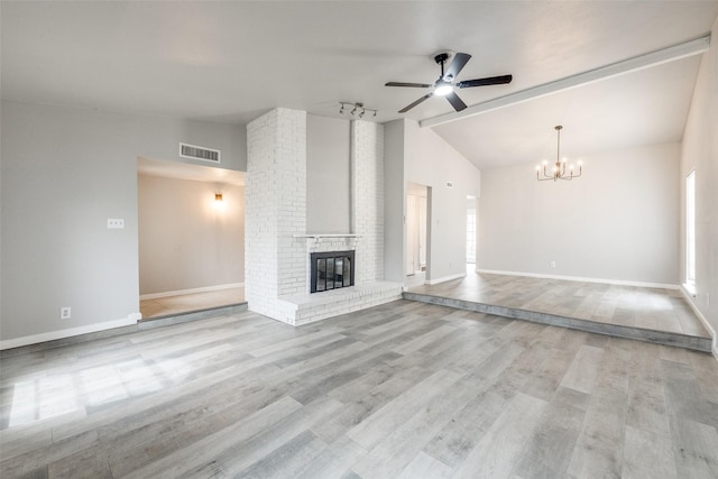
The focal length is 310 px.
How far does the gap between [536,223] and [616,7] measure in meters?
5.86

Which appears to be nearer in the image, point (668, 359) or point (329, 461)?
point (329, 461)

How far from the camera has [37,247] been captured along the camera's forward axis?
11.7ft

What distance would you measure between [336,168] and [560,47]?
3662mm

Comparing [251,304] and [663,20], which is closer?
[663,20]

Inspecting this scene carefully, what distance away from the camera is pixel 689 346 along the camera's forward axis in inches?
138

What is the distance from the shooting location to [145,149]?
4281 millimetres

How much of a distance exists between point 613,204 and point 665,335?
14.2 feet

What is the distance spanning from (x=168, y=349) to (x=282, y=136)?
3.34 m

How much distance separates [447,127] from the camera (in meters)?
6.62

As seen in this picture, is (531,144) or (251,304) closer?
(251,304)

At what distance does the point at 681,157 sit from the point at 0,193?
1078cm

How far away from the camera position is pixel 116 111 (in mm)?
4043

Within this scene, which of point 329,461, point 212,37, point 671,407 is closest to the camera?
point 329,461

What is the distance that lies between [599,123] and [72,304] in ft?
29.4

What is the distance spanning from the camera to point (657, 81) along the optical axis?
4453mm

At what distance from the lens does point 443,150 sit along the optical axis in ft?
23.6

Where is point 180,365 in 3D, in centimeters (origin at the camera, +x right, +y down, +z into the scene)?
(-183, 128, 313)

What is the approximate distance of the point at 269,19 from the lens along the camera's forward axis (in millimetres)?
2715

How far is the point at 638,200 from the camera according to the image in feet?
21.8

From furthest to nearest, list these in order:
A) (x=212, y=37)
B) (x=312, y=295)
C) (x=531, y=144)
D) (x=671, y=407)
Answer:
(x=531, y=144)
(x=312, y=295)
(x=212, y=37)
(x=671, y=407)

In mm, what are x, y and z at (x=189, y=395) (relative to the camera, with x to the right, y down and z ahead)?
(-1413, 1296, 2545)

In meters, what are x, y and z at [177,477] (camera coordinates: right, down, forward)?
(-1.00, 1.31, 1.69)
